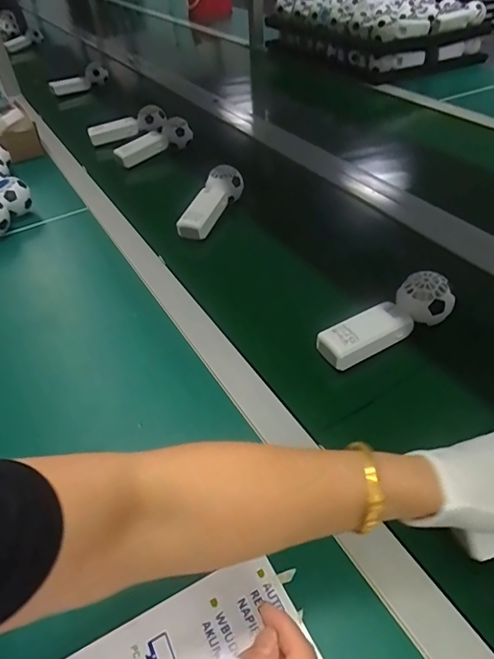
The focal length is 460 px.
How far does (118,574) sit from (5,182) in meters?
0.709

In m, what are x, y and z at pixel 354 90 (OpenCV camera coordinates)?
(0.322, -0.714, 1.362)

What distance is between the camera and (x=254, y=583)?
34.8 cm

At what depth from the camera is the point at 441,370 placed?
796 millimetres

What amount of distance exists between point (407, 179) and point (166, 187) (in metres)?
0.864

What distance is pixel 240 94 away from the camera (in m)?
1.647

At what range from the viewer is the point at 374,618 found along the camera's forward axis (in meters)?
0.336

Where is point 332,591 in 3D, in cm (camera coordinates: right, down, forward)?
(6.5, 20.1, 34.9)

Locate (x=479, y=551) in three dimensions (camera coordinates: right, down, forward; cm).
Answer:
(16.3, 15.6, 32.0)

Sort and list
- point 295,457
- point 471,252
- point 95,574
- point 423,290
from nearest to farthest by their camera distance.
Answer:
point 95,574 → point 295,457 → point 423,290 → point 471,252

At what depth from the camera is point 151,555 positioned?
25.8 centimetres

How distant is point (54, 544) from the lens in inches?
8.23

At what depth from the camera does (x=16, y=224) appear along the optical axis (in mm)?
758

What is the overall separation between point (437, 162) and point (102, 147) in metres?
1.019

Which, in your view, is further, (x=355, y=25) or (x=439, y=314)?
(x=355, y=25)

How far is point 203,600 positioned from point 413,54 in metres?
1.446

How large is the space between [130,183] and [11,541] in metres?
0.908

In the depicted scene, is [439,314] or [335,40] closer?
[439,314]

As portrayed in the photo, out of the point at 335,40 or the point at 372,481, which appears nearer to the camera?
the point at 372,481

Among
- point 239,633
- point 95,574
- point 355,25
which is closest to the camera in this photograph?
point 95,574

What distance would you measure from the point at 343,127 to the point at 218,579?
1454 mm

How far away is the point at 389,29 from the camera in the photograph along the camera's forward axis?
1179 millimetres

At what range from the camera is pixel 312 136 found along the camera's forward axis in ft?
5.466
